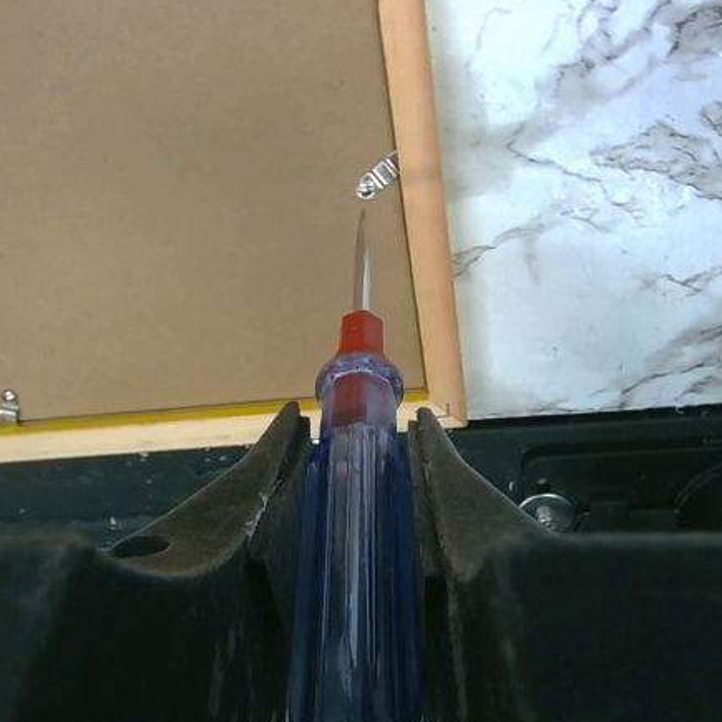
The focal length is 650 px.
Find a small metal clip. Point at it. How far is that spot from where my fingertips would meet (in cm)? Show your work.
Where the fingertips would meet: at (373, 425), depth ≈ 14.9 cm
Small metal clip: at (384, 173), depth ≈ 24.3 cm
Ahead = object depth - fingertip depth = 24.3 - 14.9 = 9.4 cm
Right of the fingertips ≈ 0.0 cm
Down from the fingertips ≈ -8.2 cm
Total distance = sqrt(ahead^2 + right^2 + down^2) = sqrt(9.4^2 + 0.0^2 + (-8.2)^2) = 12.5 cm
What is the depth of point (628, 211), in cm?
25.4
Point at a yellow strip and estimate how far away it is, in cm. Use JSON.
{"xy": [163, 417], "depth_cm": 29.1}
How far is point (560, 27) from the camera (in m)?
0.227
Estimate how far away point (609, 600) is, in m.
0.032
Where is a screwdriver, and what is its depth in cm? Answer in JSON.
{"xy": [357, 604], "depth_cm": 10.4}
